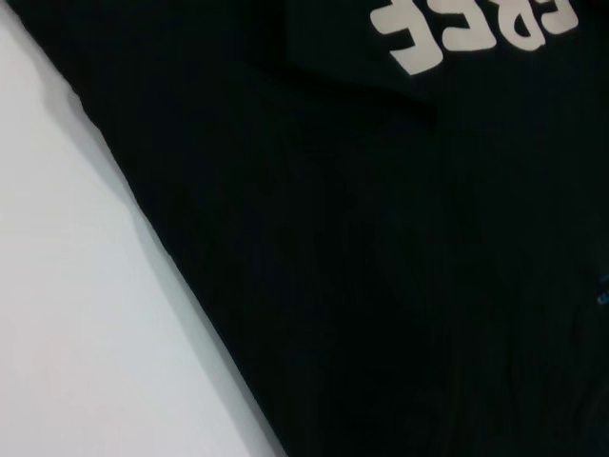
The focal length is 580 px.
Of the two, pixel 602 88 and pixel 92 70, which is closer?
pixel 92 70

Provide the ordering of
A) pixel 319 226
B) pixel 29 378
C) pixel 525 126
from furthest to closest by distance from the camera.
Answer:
1. pixel 525 126
2. pixel 319 226
3. pixel 29 378

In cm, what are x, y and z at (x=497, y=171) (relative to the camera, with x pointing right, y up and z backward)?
(9.1, 2.7, -26.7)

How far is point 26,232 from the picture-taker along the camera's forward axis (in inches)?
7.16

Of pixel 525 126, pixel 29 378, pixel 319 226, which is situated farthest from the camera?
pixel 525 126

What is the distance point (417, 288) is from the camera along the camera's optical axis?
22.8 cm

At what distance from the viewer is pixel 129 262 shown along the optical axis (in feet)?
0.63

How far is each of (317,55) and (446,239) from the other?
0.09 meters

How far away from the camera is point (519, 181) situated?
0.891 ft

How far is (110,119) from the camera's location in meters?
0.20

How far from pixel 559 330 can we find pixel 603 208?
3.00 inches

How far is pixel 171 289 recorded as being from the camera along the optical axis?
19.6cm

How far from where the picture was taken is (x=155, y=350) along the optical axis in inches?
7.42

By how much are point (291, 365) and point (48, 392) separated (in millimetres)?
77

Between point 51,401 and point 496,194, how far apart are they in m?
0.20

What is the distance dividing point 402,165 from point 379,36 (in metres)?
0.06

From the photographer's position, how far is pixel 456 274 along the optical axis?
0.24 meters

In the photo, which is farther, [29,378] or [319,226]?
[319,226]

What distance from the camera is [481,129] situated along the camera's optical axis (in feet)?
0.89

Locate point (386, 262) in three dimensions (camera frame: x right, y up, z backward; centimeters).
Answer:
(3.5, -1.2, -22.6)

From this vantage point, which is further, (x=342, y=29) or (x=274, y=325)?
(x=342, y=29)

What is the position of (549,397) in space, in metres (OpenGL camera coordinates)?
(0.106, -0.070, -0.246)

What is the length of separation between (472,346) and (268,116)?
0.398 ft
